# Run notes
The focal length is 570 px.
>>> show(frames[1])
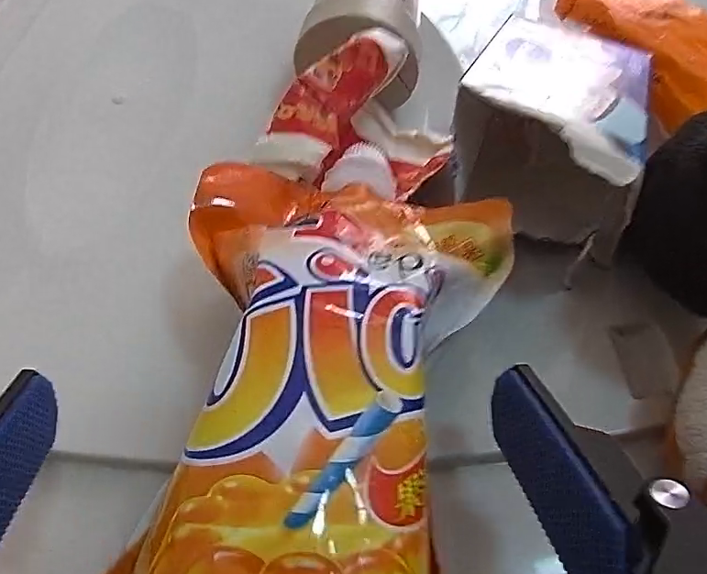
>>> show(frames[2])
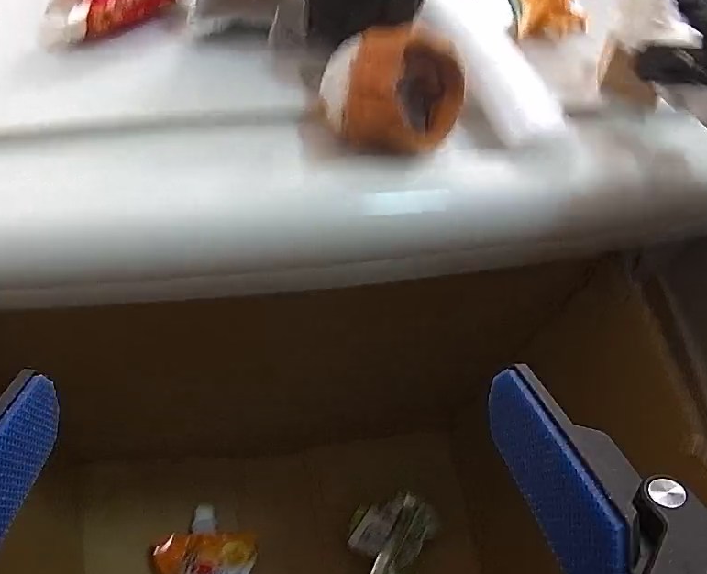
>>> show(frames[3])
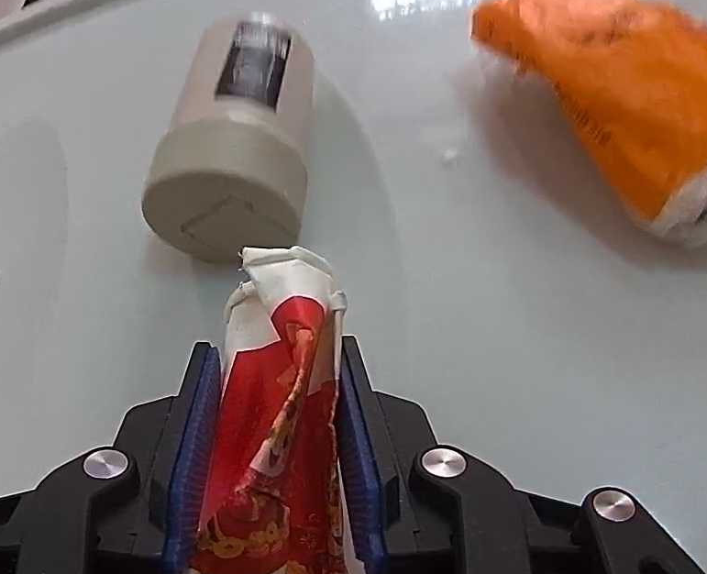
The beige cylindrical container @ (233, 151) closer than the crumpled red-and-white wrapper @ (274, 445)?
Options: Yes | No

No

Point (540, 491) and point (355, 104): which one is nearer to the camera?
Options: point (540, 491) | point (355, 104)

point (540, 491)

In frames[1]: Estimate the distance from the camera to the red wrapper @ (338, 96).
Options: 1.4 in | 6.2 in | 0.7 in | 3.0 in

6.2 in

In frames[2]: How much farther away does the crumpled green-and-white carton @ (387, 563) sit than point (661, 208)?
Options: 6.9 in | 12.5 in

6.9 in

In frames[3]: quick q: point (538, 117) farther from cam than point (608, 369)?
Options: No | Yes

Yes

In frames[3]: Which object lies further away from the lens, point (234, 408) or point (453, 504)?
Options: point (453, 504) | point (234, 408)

point (234, 408)

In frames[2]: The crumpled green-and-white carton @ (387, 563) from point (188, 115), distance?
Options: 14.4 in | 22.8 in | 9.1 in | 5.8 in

14.4 in

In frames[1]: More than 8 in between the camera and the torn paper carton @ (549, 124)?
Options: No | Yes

No

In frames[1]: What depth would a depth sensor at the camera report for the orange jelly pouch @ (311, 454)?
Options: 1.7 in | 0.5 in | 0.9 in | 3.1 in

3.1 in

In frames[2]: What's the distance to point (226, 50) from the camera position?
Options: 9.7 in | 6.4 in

9.7 in

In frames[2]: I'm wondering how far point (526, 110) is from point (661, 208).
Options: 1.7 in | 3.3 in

3.3 in

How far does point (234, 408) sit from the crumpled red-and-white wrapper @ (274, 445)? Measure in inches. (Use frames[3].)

0.5 in

